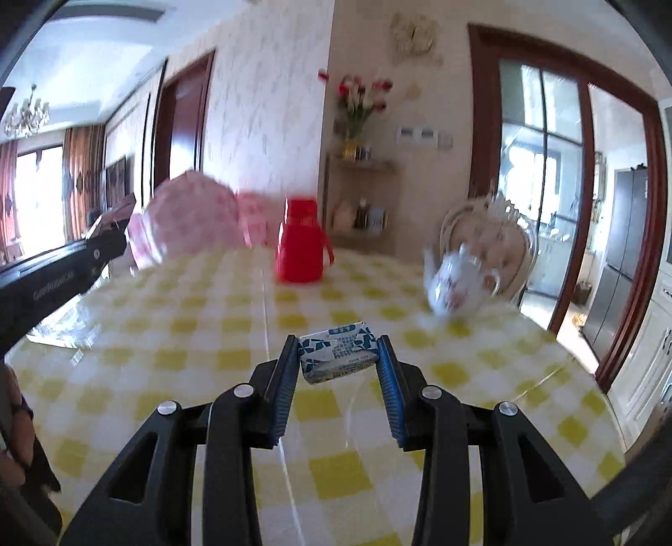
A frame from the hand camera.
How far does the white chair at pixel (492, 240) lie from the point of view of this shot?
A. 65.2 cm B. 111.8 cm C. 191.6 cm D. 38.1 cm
B
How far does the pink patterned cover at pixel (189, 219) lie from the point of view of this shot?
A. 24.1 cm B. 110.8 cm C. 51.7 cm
B
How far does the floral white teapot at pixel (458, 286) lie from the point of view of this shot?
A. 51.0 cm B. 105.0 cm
A
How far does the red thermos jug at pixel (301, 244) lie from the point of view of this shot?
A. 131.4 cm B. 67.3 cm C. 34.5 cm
B
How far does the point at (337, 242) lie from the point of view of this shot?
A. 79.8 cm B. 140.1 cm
B
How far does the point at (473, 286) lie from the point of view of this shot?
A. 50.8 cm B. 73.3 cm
A
